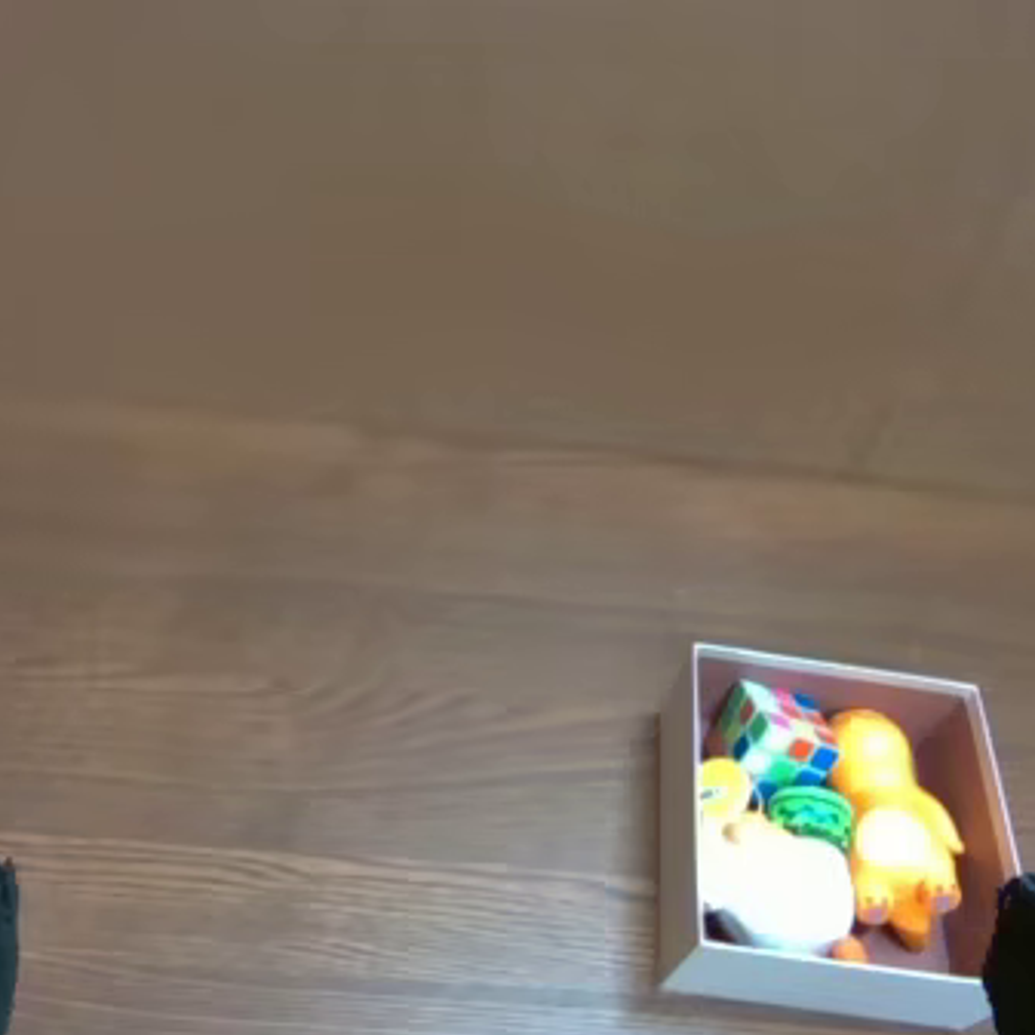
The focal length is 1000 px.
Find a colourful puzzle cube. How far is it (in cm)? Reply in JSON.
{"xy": [775, 735], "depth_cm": 62.0}
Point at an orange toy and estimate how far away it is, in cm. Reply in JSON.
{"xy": [907, 830], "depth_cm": 60.1}
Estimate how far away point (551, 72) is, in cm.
60.8
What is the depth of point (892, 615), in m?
0.80
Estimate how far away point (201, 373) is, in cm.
80.8
